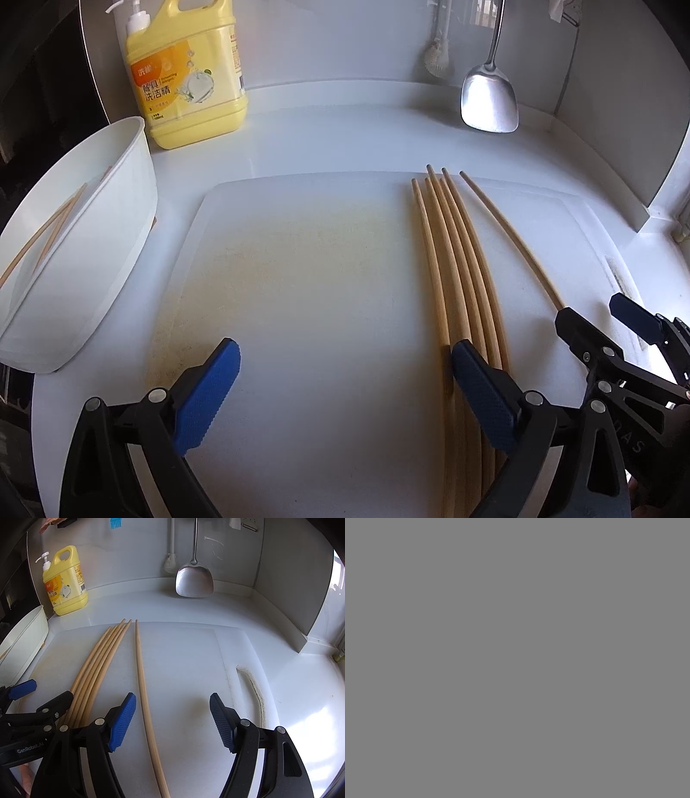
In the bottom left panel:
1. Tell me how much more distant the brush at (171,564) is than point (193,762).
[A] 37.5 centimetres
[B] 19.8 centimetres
B
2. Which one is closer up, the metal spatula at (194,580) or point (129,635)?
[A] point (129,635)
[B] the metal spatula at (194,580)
A
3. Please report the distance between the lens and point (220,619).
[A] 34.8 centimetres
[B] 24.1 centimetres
B
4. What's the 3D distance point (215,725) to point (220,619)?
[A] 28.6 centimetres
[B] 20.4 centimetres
B
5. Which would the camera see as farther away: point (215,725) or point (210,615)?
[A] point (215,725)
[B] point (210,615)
B
